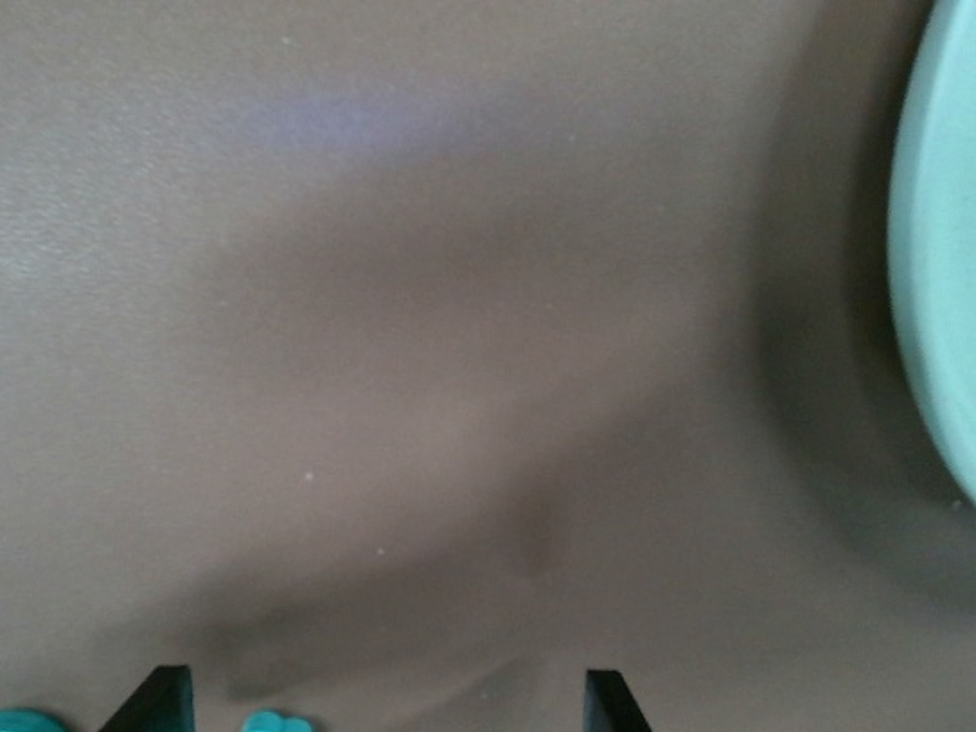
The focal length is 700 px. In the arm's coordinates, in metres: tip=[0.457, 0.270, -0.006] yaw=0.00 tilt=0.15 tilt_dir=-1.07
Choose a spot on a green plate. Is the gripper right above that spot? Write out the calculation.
Green plate: at (962, 270)
Going straight down, the gripper lands at: (395, 682)
Offset right in the image ≈ 0.117 m
Offset up in the image ≈ 0.095 m
Image right, in the arm's axes = (cos(yaw), sin(yaw)) = (cos(0.00), sin(0.00)) = (1.000, 0.000)
Image up, in the arm's axes = (-sin(yaw), cos(yaw)) = (0.000, 1.000)
Move = offset right * image right + offset up * image up = 0.117 * (1.000, 0.000) + 0.095 * (0.000, 1.000) = (0.117, 0.095) m
Target = tip + move = (0.457, 0.270) + (0.117, 0.095) = (0.574, 0.365) m
Distance to move = sqrt(0.117^2 + 0.095^2) = 0.151 m
Lined up (within 0.02 m)? 0.151 >= 0.02, so no
